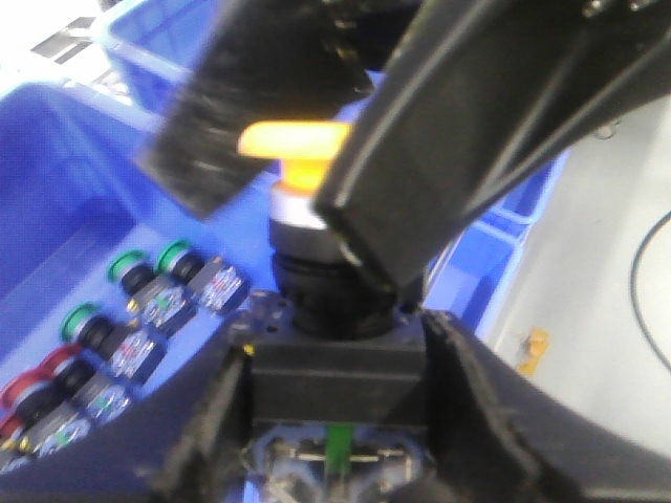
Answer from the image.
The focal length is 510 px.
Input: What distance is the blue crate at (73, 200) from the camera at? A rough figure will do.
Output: 0.47 m
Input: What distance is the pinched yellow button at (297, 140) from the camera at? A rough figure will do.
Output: 0.09 m
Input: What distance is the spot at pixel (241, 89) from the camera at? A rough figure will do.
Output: 0.11 m
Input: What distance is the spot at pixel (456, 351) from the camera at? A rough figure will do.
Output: 0.09 m
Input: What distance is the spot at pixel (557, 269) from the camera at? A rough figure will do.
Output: 1.37 m
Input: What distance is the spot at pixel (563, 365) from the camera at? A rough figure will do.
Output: 1.22 m
